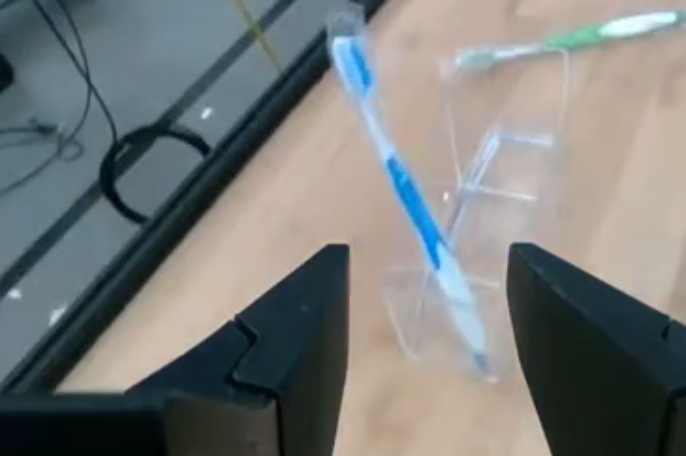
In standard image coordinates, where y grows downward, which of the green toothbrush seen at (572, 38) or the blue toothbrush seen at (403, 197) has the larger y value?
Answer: the blue toothbrush
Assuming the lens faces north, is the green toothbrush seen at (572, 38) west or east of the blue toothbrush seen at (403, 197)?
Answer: east
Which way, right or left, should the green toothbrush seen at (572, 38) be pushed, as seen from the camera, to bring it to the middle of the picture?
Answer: left
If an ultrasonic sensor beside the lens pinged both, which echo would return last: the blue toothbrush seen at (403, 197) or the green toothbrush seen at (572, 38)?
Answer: the green toothbrush
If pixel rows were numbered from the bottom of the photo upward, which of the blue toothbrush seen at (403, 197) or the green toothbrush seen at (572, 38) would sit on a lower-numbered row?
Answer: the blue toothbrush
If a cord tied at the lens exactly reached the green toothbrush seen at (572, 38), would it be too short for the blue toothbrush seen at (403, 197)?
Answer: no
